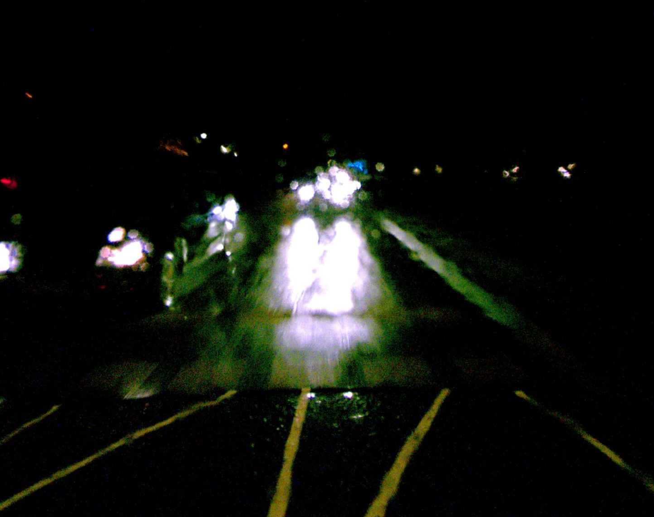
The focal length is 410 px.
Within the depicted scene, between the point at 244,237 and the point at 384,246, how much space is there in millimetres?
4063

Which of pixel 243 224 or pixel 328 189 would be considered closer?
pixel 243 224

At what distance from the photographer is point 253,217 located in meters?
15.8

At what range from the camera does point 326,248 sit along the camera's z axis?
869 cm

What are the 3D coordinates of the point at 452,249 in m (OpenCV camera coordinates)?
(2.22, -0.16, 7.52)

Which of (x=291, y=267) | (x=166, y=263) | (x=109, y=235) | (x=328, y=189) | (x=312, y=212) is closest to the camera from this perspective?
(x=109, y=235)

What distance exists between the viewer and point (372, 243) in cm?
895

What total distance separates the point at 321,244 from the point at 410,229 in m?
2.14

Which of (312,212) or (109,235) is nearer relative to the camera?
(109,235)

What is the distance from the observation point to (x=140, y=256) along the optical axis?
4314mm

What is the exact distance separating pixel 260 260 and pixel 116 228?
398 cm

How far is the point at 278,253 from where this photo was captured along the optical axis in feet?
28.2

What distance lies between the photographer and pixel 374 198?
18.7 m

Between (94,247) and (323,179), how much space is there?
45.5ft

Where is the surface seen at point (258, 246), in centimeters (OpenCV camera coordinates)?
(-160, -27, 965)

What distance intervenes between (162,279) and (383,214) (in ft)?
30.4

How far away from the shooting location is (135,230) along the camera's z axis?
4.40m

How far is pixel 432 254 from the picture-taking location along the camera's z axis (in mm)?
7287

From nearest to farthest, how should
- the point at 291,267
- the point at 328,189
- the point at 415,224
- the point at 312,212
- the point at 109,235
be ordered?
1. the point at 109,235
2. the point at 291,267
3. the point at 415,224
4. the point at 312,212
5. the point at 328,189

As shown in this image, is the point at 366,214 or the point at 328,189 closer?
the point at 366,214

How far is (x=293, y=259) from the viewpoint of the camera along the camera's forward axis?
812 centimetres

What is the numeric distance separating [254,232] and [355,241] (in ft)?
12.1

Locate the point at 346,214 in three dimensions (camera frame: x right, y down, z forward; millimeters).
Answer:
(694, -1502, 14241)
